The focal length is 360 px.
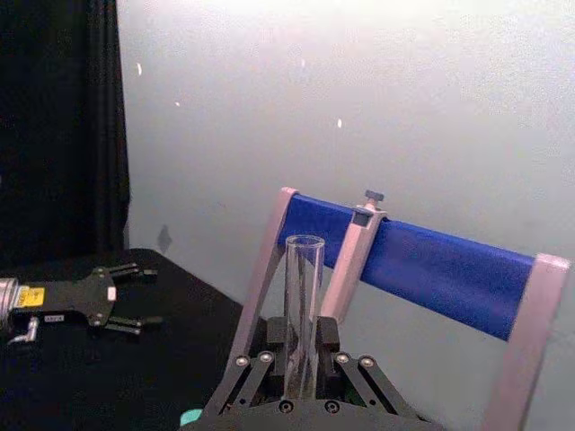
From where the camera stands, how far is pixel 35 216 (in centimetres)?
88.0

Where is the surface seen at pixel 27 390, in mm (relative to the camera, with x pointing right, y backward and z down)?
(-315, -429, 213)

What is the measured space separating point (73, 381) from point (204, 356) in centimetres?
17.1

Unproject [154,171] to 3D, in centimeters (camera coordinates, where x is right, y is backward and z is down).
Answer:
(-32.8, -88.4, -11.2)

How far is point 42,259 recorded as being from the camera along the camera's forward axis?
0.913 meters

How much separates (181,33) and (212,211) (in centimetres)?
37.9

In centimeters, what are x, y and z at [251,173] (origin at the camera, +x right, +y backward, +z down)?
(-6.2, -64.8, -7.7)

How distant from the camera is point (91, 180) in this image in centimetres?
95.6

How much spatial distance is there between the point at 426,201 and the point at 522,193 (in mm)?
102

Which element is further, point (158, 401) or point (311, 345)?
point (158, 401)

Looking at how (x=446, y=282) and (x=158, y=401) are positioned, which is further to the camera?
(x=158, y=401)

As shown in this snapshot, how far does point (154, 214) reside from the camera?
90.8cm

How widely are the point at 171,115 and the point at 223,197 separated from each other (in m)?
0.251

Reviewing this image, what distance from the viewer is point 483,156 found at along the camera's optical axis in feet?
1.273

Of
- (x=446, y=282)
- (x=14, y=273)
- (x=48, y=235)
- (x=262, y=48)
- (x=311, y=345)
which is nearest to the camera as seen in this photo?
(x=311, y=345)

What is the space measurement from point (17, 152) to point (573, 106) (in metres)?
1.030

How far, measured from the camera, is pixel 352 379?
12.4 centimetres

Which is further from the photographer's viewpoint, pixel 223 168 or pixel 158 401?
pixel 223 168

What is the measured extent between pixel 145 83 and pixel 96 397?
70.6 cm

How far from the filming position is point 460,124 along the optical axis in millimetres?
400

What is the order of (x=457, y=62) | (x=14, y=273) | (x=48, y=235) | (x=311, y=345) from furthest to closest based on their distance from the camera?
(x=48, y=235) > (x=14, y=273) > (x=457, y=62) > (x=311, y=345)

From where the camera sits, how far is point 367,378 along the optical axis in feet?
0.426

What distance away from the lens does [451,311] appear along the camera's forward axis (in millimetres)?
300
